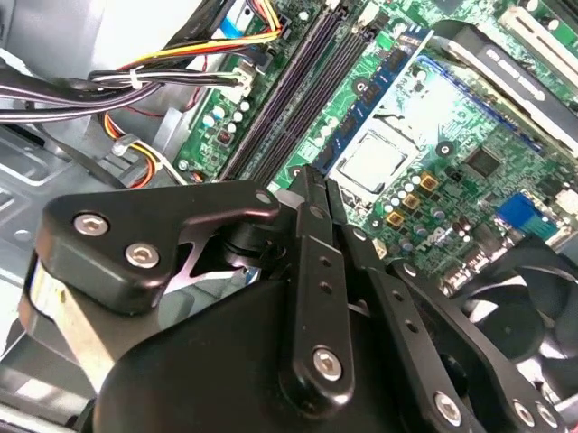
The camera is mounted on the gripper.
> What's the distance to the surface at (481, 354) from the camera position?
approximately 94 millimeters
> Identify the one closer to the camera: the surface at (193, 142) or the dark-blue ram at (385, 78).
the dark-blue ram at (385, 78)
> Would you say the surface at (145, 227) lies more than 100 millimeters from where the camera is? Answer yes or no.
no
> What's the length of the vector from the surface at (35, 207) to the surface at (481, 354)?
approximately 198 millimeters
> Give me the range from the camera to the surface at (35, 207).
approximately 175 millimeters
> Who's closer to the camera, the surface at (140, 352) or the surface at (218, 179)?
the surface at (140, 352)
